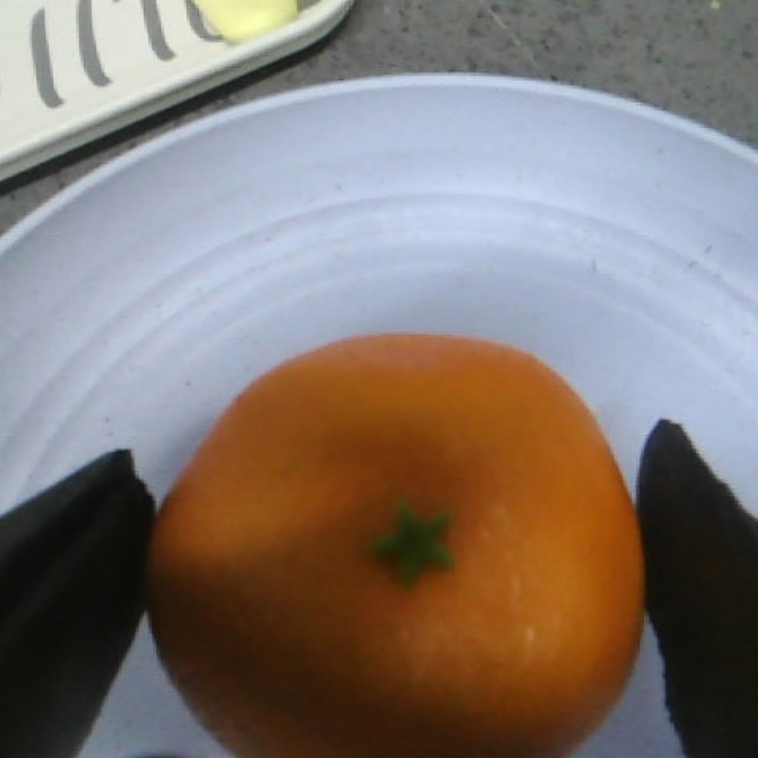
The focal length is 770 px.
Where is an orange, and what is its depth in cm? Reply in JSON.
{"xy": [394, 572], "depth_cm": 9.0}
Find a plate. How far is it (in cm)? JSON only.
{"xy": [580, 228], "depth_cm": 17.3}
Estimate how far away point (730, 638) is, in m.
0.086
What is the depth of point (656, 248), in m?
0.172
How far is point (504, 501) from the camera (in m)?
0.094
